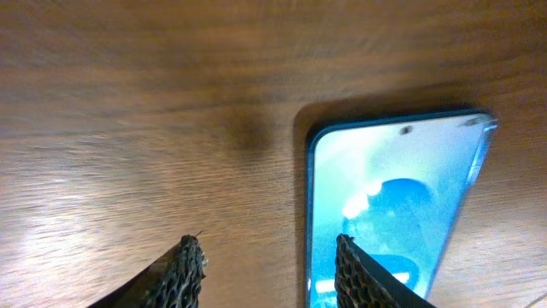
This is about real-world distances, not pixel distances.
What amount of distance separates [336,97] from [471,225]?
0.12 m

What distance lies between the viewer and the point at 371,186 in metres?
0.11

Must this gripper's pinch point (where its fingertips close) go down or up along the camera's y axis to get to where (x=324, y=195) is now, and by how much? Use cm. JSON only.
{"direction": "up", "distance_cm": 1.7}

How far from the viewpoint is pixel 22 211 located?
9.9cm

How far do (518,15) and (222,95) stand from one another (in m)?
0.11

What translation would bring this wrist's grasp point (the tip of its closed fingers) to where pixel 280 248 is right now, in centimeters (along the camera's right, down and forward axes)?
(0.4, 1.1, 3.8)

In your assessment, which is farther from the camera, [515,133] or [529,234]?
[529,234]

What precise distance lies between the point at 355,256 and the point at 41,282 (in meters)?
0.13

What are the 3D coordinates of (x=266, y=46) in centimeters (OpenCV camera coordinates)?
(-0.2, -3.4, 8.7)

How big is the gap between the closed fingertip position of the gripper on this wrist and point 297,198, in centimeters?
3.1

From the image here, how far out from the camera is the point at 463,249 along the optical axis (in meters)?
0.16

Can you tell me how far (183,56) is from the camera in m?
0.08

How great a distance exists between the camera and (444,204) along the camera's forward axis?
12.6 centimetres

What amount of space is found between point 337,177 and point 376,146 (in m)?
0.02

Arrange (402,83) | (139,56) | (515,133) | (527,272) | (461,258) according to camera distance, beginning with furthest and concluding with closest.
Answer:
(527,272)
(461,258)
(515,133)
(402,83)
(139,56)

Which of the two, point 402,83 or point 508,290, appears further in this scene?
point 508,290

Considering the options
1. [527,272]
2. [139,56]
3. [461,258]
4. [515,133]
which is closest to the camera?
[139,56]

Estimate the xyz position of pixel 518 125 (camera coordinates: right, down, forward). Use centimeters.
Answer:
(11.0, -1.3, 12.3)

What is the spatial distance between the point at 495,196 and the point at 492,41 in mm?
85

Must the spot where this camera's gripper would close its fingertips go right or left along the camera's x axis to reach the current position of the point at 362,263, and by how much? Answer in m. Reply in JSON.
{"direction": "right", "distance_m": 0.026}

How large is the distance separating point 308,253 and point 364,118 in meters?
0.07

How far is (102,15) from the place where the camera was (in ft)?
0.25

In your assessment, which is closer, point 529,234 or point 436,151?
point 436,151

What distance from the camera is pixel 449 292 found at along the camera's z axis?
0.19 meters

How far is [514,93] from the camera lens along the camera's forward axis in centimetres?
11.4

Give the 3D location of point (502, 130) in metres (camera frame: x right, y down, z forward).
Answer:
(0.102, -0.011, 0.123)

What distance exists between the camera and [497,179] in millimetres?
139
